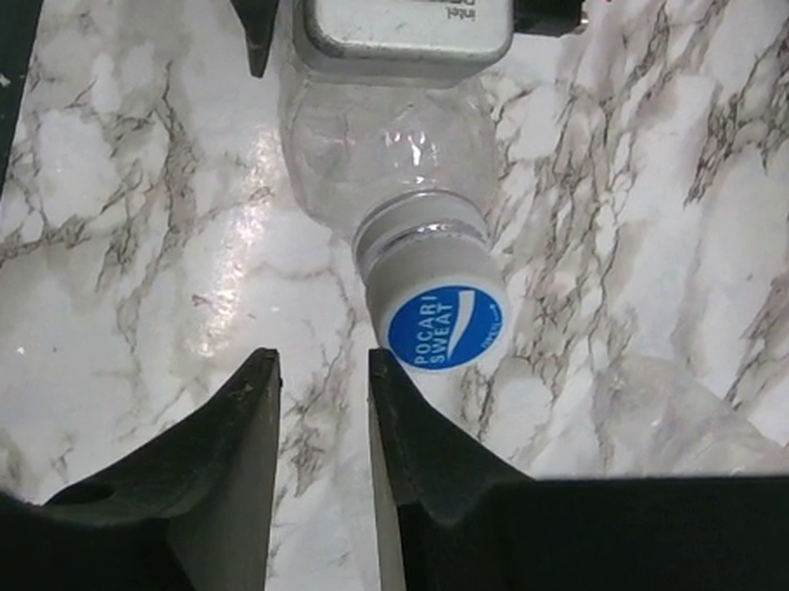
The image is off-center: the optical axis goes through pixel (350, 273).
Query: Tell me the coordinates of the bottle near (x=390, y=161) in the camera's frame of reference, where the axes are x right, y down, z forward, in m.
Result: (0.009, -0.026, 0.159)
